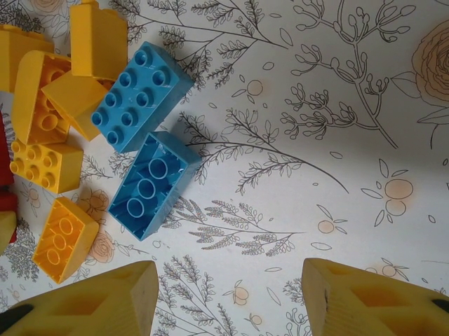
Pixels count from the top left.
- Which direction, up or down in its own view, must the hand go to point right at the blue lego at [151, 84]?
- Up
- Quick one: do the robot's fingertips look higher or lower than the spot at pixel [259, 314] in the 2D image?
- Higher
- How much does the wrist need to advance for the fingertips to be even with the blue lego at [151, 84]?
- 9.4 centimeters
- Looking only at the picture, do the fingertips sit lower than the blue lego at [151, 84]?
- Yes
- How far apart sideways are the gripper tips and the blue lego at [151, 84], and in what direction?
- 4.3 centimeters left
